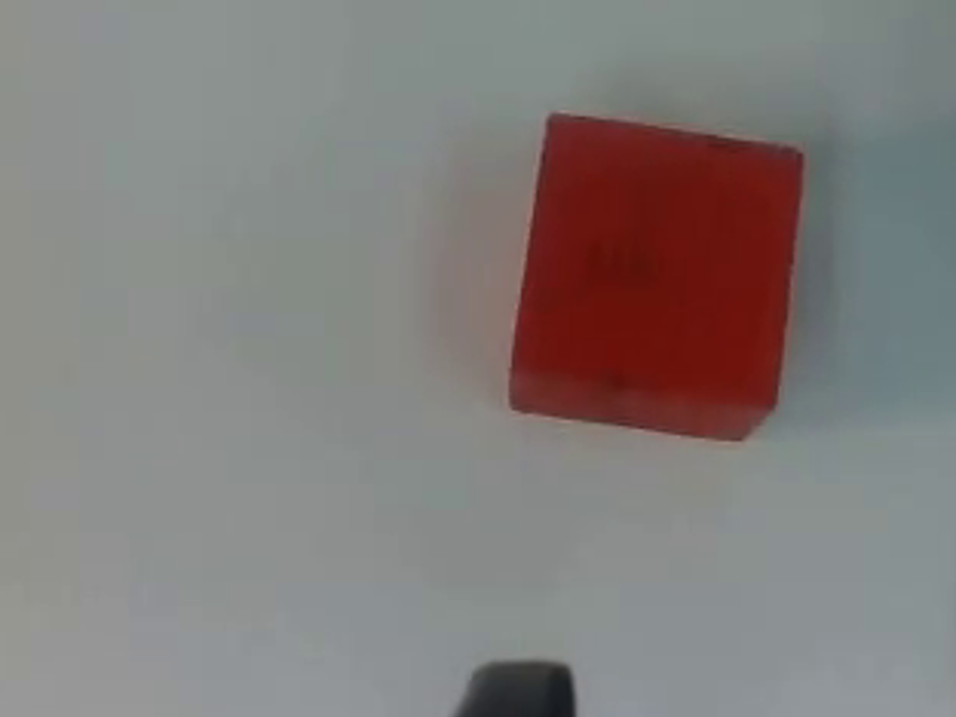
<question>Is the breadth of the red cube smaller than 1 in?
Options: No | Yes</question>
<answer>No</answer>
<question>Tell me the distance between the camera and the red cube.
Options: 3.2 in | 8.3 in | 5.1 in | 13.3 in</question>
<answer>13.3 in</answer>
